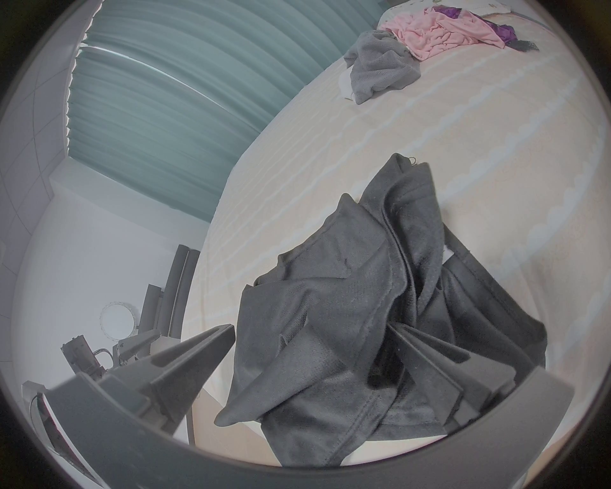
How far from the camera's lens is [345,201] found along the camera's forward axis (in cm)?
17.2

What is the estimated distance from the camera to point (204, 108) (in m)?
1.064

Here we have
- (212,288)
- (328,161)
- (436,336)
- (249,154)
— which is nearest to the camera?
(436,336)

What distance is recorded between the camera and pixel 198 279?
0.665m

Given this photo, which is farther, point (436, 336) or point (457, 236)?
point (457, 236)

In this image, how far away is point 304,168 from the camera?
0.312 metres

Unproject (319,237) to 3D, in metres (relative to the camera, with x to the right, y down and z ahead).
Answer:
(0.017, -0.008, 0.190)

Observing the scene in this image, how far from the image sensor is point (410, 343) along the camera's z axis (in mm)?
64

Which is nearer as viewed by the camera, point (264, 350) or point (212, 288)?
point (264, 350)

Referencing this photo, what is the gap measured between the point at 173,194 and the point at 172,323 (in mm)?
1656

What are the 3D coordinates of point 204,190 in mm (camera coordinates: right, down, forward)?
(-1325, -719, 1903)

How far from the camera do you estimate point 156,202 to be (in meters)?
1.795

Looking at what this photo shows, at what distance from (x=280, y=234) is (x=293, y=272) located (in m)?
0.100

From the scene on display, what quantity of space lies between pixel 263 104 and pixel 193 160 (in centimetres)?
101.5

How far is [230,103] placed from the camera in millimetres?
1075

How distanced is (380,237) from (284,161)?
14.64 inches

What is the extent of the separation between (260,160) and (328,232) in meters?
0.581

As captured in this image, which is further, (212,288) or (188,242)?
(188,242)

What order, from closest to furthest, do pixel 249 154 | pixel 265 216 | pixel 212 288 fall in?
pixel 265 216, pixel 212 288, pixel 249 154

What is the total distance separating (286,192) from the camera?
1.061ft

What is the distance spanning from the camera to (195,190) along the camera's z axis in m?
1.868

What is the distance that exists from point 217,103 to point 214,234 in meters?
1.260

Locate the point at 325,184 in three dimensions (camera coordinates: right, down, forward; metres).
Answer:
(0.031, -0.092, 0.242)
